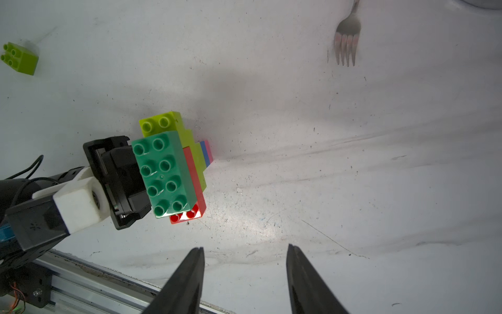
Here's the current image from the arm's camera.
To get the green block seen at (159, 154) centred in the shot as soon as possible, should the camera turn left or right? left
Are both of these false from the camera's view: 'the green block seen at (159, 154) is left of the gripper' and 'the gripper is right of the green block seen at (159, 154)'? no
